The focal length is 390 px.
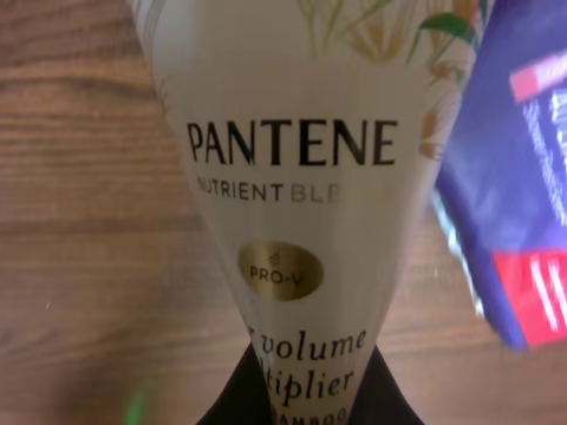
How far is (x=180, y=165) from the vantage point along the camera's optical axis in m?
0.163

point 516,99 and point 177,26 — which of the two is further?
point 516,99

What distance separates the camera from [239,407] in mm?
61

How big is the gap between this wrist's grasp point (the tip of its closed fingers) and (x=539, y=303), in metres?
0.078

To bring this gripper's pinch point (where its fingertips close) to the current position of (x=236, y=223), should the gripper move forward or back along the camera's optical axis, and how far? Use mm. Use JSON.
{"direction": "back", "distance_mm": 41}

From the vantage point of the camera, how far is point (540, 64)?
0.072 metres

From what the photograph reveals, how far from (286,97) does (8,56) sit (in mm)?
140

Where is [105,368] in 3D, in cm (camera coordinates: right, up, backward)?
(-12.8, -11.3, -28.2)

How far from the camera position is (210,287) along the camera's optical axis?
0.697 feet

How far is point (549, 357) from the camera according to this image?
228 millimetres

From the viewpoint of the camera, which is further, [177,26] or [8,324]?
[8,324]

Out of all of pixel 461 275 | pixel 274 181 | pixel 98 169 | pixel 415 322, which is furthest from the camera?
pixel 415 322

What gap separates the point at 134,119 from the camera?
0.497 feet

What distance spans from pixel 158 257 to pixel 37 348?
146 millimetres

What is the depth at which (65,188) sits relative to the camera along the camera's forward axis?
0.580 feet

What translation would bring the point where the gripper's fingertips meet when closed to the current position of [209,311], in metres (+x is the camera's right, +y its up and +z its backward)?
(-0.046, -0.024, -0.131)

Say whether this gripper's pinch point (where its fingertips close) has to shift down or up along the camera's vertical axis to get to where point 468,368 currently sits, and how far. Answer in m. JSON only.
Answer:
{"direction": "down", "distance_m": 0.068}

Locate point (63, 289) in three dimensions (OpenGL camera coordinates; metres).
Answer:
(-0.127, -0.045, -0.225)

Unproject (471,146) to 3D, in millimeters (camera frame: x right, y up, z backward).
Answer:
(42, 15, -84)

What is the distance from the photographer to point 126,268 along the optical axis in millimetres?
208

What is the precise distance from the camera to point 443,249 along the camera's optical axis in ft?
0.589

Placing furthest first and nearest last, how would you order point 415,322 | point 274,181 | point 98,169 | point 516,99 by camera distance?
point 415,322 → point 98,169 → point 516,99 → point 274,181

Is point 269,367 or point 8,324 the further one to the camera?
point 8,324

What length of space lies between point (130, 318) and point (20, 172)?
106 mm

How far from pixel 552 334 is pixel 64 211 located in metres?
0.208

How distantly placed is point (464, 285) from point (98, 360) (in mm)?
247
